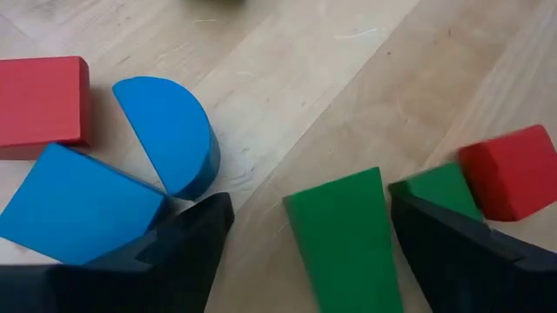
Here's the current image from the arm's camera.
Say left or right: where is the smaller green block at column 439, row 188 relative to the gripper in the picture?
right

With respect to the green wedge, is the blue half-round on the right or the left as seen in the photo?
left

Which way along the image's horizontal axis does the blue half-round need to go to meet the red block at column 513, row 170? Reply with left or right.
right

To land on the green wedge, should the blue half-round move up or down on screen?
down

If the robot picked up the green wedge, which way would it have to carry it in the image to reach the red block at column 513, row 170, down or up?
up

